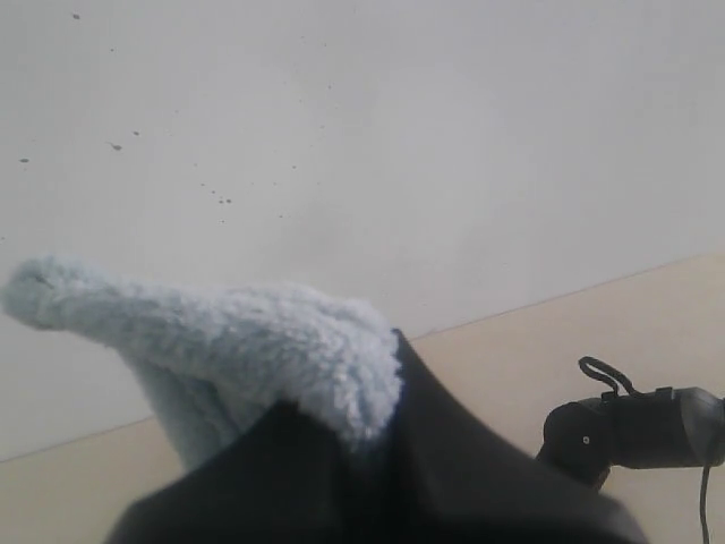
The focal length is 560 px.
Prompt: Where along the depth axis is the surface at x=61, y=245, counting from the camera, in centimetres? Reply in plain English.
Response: The camera sees the surface at x=61, y=245 at a depth of 65.8 centimetres.

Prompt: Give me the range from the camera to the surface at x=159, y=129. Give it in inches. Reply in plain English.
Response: In this image, the depth of the surface at x=159, y=129 is roughly 24.9 inches.

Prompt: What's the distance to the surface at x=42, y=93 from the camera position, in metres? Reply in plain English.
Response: The distance between the lens and the surface at x=42, y=93 is 0.577 metres.

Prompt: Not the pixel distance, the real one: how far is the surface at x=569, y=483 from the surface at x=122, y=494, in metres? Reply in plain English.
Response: From the surface at x=569, y=483 to the surface at x=122, y=494 it is 0.788 metres.

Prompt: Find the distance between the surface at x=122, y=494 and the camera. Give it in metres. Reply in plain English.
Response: The estimated depth of the surface at x=122, y=494 from the camera is 0.718 metres.

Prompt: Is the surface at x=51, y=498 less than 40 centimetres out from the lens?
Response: no

